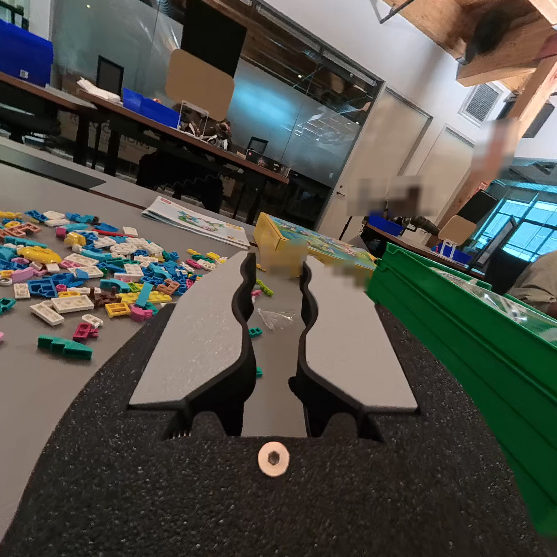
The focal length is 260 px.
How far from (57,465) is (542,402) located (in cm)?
25.4

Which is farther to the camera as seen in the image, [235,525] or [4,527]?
[4,527]

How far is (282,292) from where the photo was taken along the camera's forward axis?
1.340 feet

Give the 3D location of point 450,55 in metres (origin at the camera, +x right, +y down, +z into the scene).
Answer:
(2.340, -3.039, 3.583)

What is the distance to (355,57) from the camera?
3.363m

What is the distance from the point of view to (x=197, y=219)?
0.541 m

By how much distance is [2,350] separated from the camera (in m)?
0.160

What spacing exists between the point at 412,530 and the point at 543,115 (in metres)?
5.852

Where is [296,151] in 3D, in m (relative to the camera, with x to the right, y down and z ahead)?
(0.267, -1.844, 3.806)

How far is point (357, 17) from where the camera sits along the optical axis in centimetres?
317.8

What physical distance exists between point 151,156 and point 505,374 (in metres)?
1.919

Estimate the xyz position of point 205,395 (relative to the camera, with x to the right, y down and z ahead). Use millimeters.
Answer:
(-18, 28, 64)

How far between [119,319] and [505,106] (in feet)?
19.280

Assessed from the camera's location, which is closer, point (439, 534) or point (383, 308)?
point (439, 534)

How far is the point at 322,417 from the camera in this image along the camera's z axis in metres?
0.074

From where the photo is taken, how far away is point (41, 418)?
0.138 metres

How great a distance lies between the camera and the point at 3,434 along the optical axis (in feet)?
0.414

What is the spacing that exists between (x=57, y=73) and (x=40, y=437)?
4361 mm

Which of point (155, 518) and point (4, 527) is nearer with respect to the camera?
point (155, 518)

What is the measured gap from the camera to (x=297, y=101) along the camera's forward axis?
11.546 ft

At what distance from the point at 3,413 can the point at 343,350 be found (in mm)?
176
